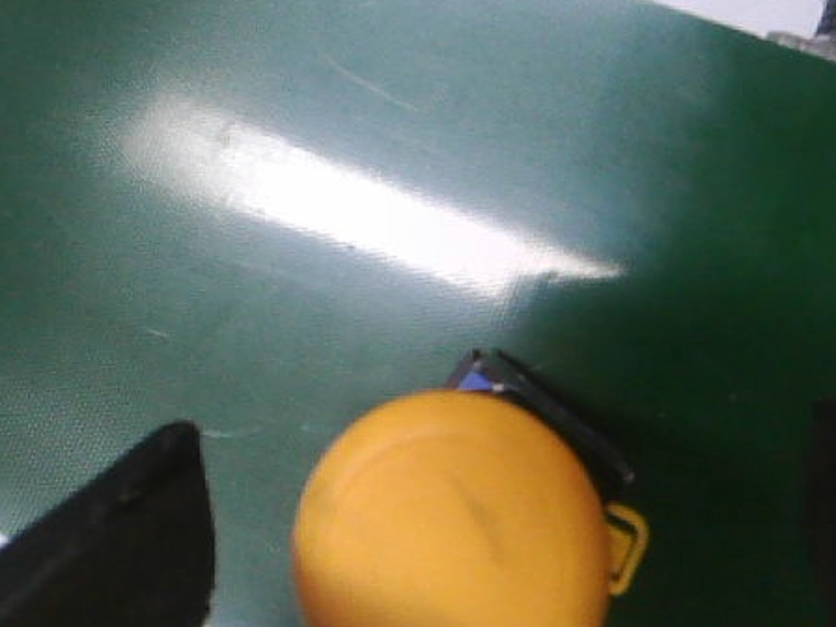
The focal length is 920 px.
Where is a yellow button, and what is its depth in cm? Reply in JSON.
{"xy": [452, 543], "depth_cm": 11.4}
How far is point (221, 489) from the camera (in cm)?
18.6
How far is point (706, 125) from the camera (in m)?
0.18
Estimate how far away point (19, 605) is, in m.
0.08
